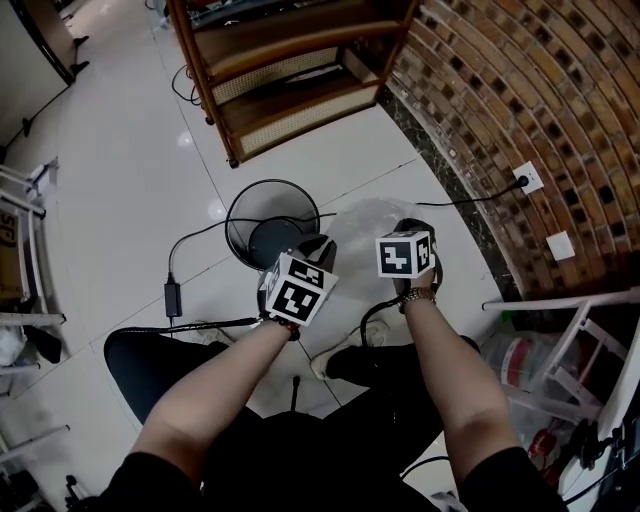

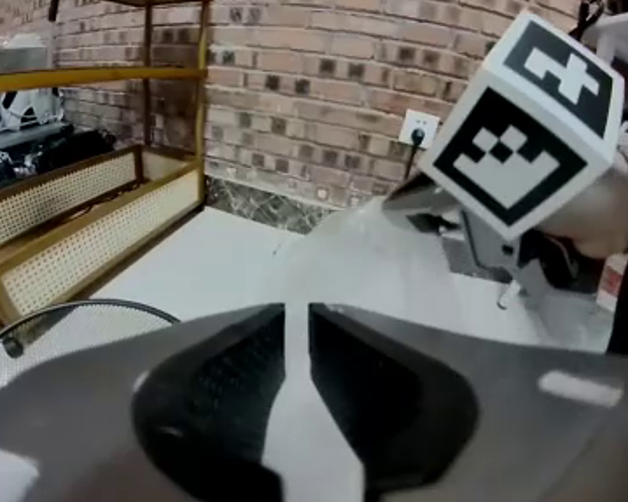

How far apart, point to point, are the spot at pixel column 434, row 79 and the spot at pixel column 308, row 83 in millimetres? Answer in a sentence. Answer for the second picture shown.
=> I'd say 322 mm.
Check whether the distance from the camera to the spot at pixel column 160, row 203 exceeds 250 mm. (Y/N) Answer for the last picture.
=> Y
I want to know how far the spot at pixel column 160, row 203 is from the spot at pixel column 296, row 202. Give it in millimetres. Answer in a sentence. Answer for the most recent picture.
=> They're about 385 mm apart.
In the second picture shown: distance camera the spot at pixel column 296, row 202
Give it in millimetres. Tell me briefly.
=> 782 mm from the camera.
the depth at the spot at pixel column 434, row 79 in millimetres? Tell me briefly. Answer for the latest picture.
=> Around 522 mm.
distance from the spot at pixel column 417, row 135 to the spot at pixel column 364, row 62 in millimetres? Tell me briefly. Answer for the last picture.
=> Around 229 mm, point to point.
